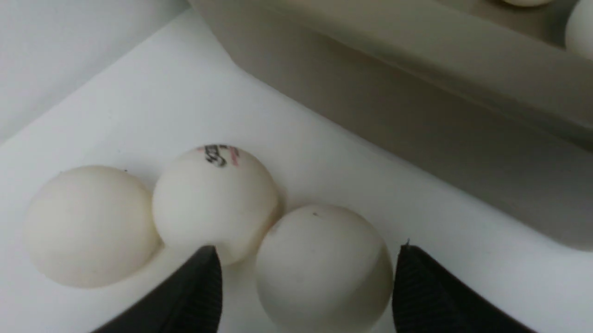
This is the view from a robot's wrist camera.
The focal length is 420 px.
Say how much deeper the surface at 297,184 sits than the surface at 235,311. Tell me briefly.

The surface at 297,184 is farther from the camera than the surface at 235,311 by 2.3 cm.

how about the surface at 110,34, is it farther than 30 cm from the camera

no

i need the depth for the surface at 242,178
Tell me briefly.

The camera sees the surface at 242,178 at a depth of 12.7 cm.

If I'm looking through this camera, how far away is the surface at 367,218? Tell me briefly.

From the lens, the surface at 367,218 is about 14.8 cm away.

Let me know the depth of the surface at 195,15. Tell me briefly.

The surface at 195,15 appears at a camera distance of 21.4 cm.

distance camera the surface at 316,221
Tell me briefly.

The surface at 316,221 is at a depth of 11.8 cm.

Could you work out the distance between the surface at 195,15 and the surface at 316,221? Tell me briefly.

The estimated distance from the surface at 316,221 to the surface at 195,15 is 14.6 cm.

